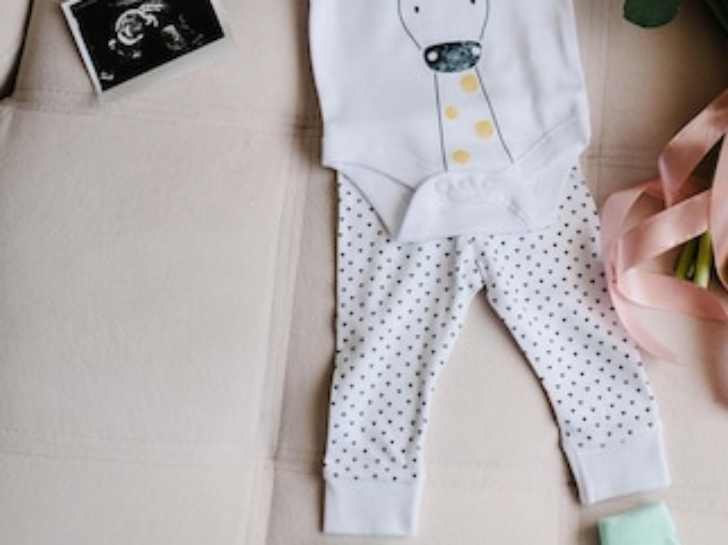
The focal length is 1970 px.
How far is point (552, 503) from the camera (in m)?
1.308
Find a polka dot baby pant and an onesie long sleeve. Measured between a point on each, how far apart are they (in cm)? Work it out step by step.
Polka dot baby pant: pixel (423, 333), depth ≈ 134.7 cm
Onesie long sleeve: pixel (417, 19), depth ≈ 142.9 cm
Difference in the image plane ≈ 21.5 cm
Depth difference = 142.9 - 134.7 = 8.2 cm
Distance = sqrt(difference in the image plane^2 + depth difference^2) = sqrt(21.5^2 + 8.2^2) = 23.0 cm
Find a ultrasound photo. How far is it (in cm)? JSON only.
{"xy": [145, 23], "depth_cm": 142.0}
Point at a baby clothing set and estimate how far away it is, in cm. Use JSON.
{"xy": [446, 145], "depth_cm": 139.3}
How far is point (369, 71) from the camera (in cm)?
141.3
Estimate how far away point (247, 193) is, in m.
1.374
